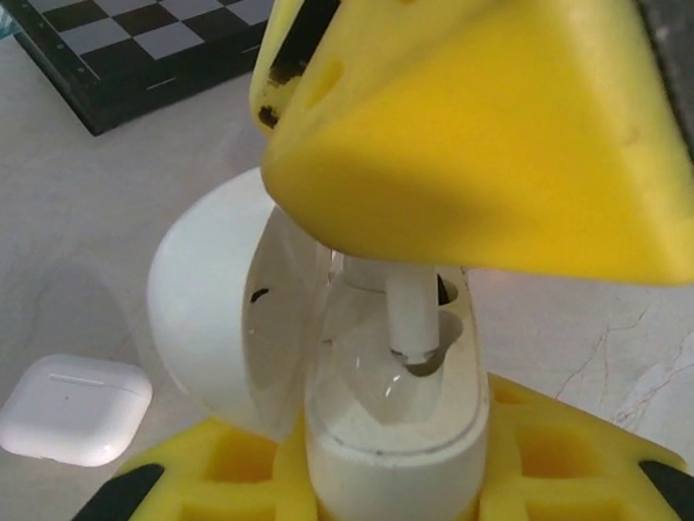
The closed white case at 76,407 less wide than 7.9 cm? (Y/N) Y
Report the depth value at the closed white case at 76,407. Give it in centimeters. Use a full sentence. Measured from the camera, the closed white case at 76,407 is 22.9 cm away.
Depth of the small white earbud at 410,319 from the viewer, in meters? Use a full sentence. Along the camera's viewing axis, the small white earbud at 410,319 is 0.062 m out.
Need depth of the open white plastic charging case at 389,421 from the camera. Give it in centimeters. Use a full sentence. The distance between the lens and the open white plastic charging case at 389,421 is 5.2 cm.
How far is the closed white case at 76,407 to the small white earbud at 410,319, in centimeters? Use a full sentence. The estimated distance from the small white earbud at 410,319 to the closed white case at 76,407 is 23.1 cm.
